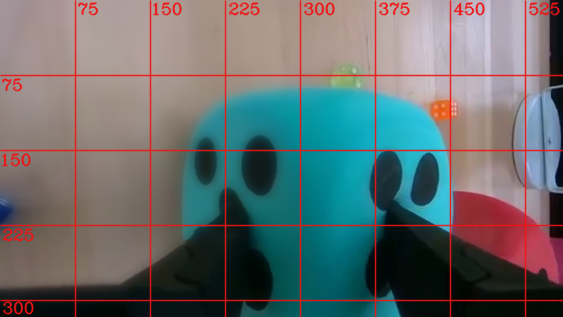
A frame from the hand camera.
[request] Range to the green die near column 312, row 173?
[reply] 8.1 centimetres.
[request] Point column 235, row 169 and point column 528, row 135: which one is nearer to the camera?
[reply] Point column 235, row 169.
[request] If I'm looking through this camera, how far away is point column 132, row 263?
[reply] 12.1 centimetres.
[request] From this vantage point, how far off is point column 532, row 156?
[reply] 32.0 centimetres.
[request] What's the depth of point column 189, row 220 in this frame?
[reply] 11.6 centimetres.
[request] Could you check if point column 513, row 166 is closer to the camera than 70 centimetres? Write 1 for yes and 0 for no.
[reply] 1
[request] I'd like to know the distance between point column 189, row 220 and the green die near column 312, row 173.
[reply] 5.6 centimetres.
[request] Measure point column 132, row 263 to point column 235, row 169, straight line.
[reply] 5.9 centimetres.
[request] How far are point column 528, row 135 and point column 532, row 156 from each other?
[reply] 2.3 centimetres.
